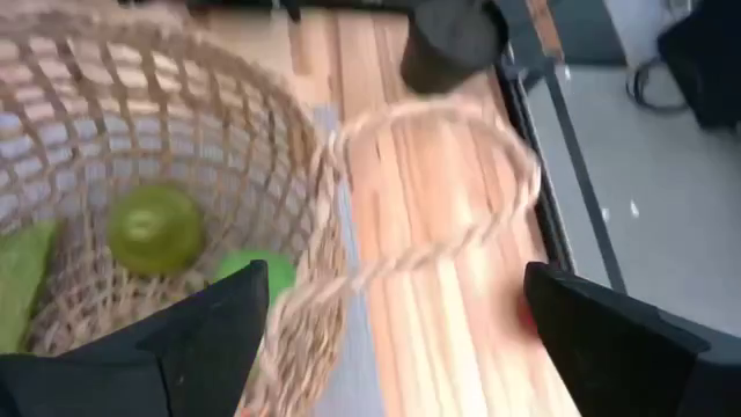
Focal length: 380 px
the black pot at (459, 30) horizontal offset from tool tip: Right 10cm.
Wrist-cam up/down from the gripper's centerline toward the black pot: Up.
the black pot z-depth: 44cm.
